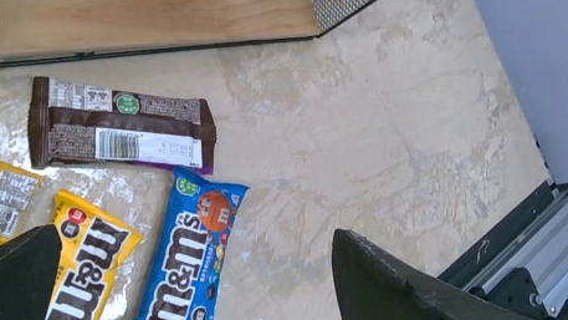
If the blue packet at pixel (x=178, y=304) is struck on the side facing toward the dark brown packet at pixel (x=61, y=132), which way does it get knocked from the camera's view, left or right?
right

Measured horizontally, which is nearer the right border of the photo: the blue packet at pixel (x=178, y=304) or the dark brown packet at pixel (x=61, y=132)?
the blue packet

